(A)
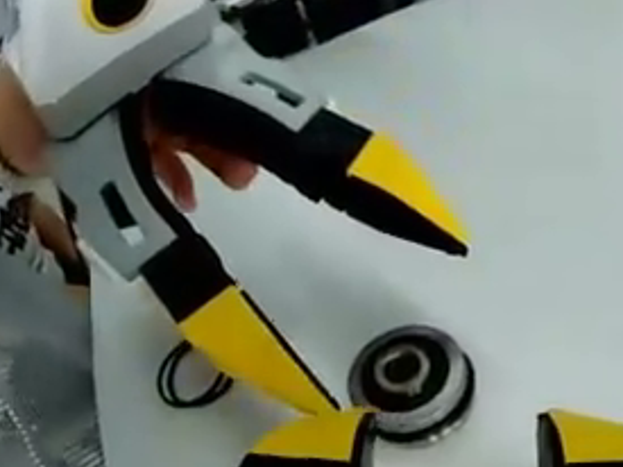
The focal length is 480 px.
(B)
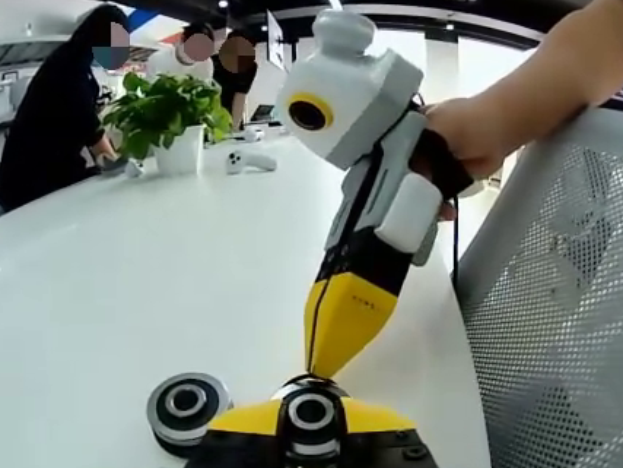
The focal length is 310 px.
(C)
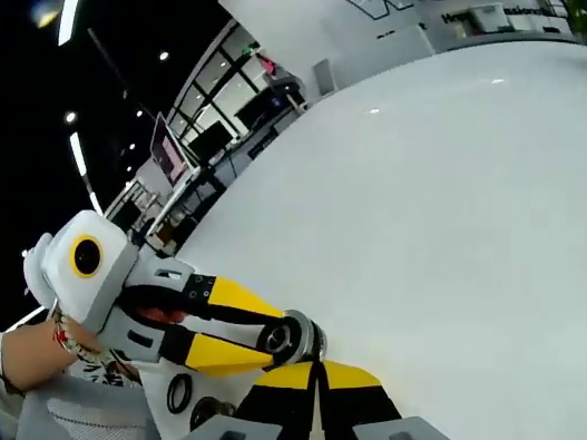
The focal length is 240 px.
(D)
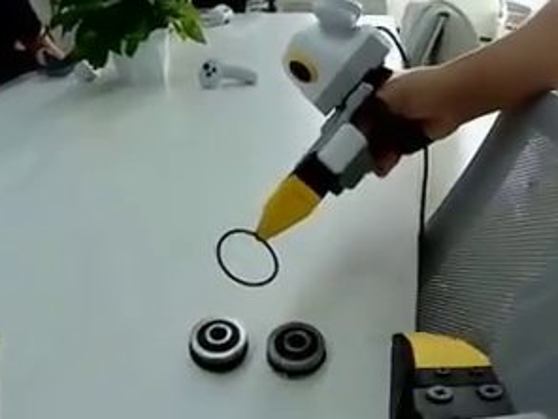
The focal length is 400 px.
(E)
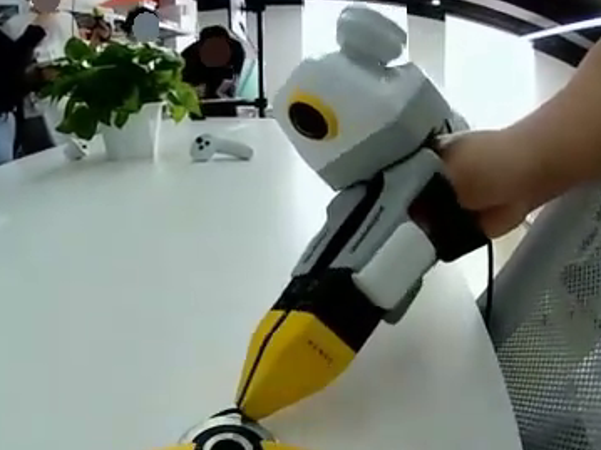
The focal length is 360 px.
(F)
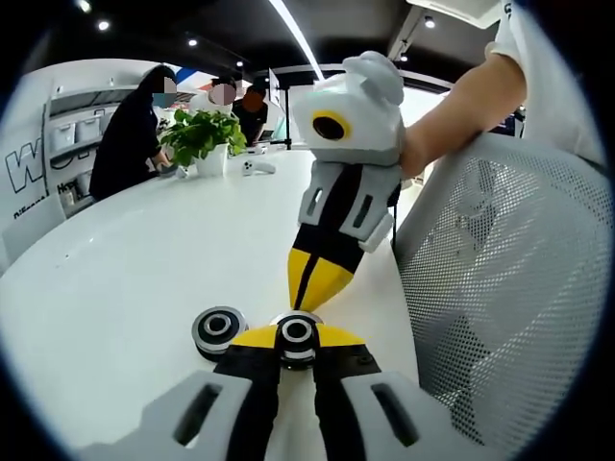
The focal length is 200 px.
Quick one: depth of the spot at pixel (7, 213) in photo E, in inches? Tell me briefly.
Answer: Around 15.5 inches.
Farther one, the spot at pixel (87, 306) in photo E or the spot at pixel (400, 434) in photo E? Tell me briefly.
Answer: The spot at pixel (87, 306) in photo E, I'd say.
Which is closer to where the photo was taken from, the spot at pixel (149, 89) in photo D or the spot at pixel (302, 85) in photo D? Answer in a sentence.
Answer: That's the spot at pixel (302, 85) in photo D.
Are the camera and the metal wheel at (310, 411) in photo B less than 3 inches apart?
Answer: No.
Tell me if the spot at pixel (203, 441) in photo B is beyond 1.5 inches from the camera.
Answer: Yes.
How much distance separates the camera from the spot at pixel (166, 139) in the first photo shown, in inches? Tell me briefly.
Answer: Approximately 8.3 inches.
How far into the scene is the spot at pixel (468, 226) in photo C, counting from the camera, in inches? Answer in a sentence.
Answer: It's roughly 4.5 inches from the lens.
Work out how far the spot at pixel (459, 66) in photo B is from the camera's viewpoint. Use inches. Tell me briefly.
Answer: Depth: 181.3 inches.
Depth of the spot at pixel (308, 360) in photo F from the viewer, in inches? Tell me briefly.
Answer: 4.3 inches from the camera.
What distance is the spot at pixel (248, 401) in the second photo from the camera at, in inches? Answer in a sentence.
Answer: It's roughly 5.5 inches from the lens.
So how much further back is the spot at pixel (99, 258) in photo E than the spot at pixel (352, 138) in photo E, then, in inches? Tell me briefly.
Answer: By about 4.6 inches.
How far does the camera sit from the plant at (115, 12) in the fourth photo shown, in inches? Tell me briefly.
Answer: Approximately 28.5 inches.
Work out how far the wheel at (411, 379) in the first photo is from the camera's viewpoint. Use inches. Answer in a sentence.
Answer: The wheel at (411, 379) in the first photo sits about 5.9 inches away.
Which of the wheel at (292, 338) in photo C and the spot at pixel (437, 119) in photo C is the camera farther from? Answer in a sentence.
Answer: I'd go with the spot at pixel (437, 119) in photo C.
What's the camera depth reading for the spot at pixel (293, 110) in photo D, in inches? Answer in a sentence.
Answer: The camera is 27.5 inches from the spot at pixel (293, 110) in photo D.
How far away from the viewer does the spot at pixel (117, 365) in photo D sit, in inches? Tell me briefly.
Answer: Close to 10.6 inches.
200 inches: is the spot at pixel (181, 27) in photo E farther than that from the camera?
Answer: No.
